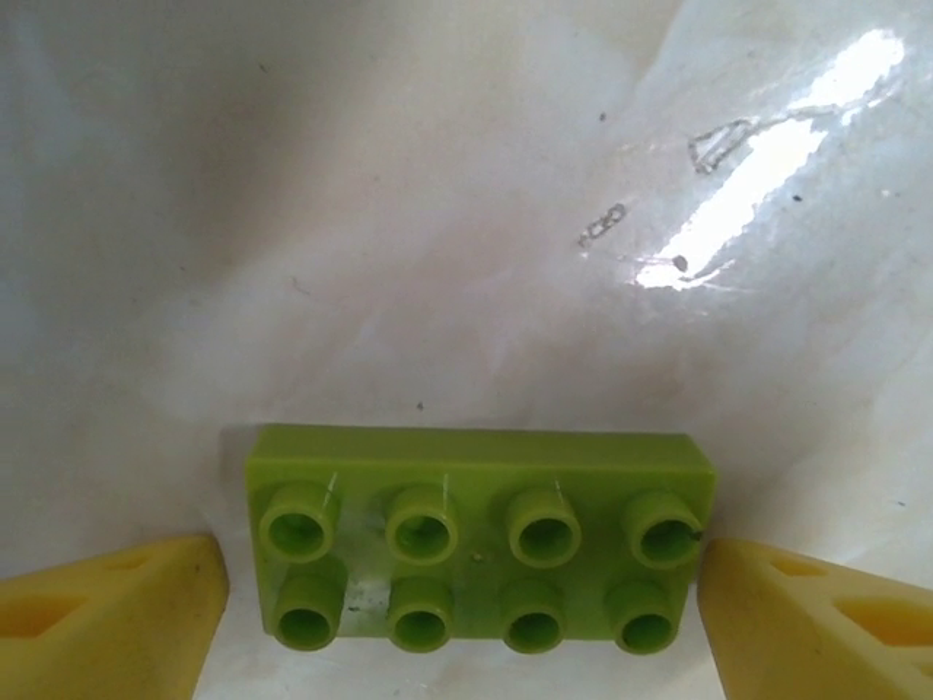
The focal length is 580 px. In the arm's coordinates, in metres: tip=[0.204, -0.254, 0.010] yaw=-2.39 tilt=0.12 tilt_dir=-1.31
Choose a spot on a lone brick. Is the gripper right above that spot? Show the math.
Lone brick: pixel (474, 531)
Going straight down, the gripper lands at: (461, 564)
Offset right in the image ≈ 0.001 m
Offset up in the image ≈ 0.014 m
Image right, in the arm's axes = (cos(yaw), sin(yaw)) = (cos(-2.39), sin(-2.39)) = (-0.731, -0.683)
Image up, in the arm's axes = (-sin(yaw), cos(yaw)) = (0.683, -0.731)
Move = offset right × image right + offset up × image up = 0.001 × (-0.731, -0.683) + 0.014 × (0.683, -0.731) = (0.009, -0.011) m
Goal = tip + move = (0.204, -0.254) + (0.009, -0.011) = (0.213, -0.265) m
Length of the move = √(0.009² + (-0.011)²) = 0.014 m
Lined up (within 0.02 m)? 0.014 < 0.02, so yes
